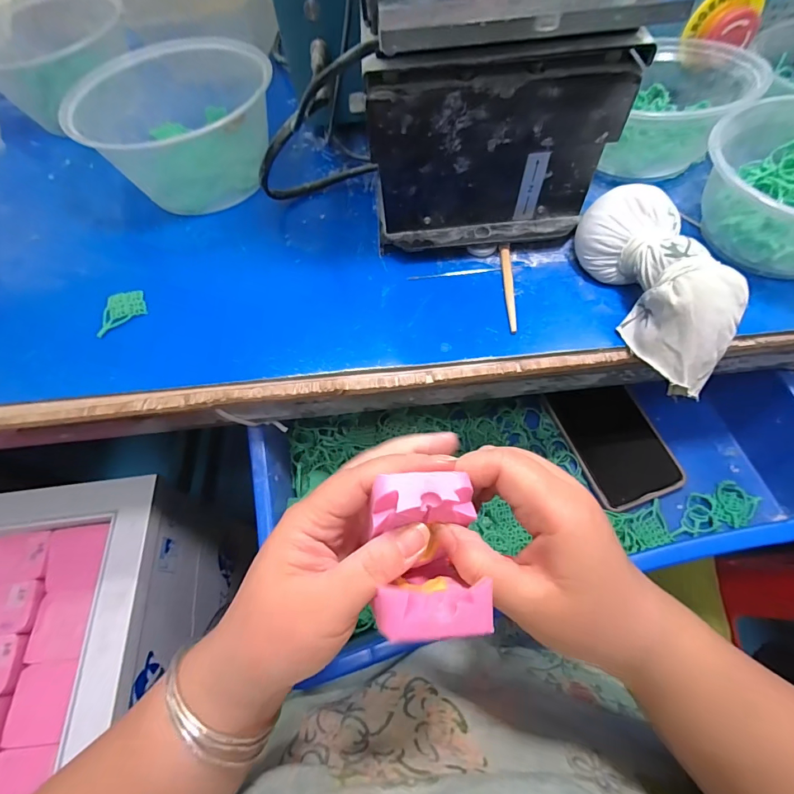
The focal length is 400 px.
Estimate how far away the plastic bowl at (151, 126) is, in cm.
36.3
